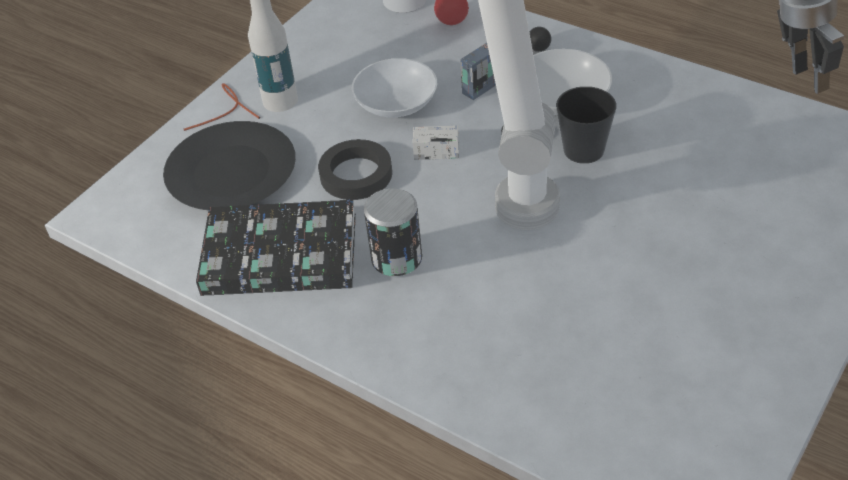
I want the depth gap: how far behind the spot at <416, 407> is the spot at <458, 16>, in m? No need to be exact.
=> approx. 0.5 meters
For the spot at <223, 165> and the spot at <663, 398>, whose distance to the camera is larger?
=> the spot at <223, 165>
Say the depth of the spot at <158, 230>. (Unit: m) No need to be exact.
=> approx. 1.7 meters
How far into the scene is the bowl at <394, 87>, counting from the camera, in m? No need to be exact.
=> approx. 1.9 meters
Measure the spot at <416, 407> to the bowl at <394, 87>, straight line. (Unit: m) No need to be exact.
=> approx. 0.7 meters
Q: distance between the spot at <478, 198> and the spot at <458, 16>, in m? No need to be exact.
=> approx. 0.4 meters
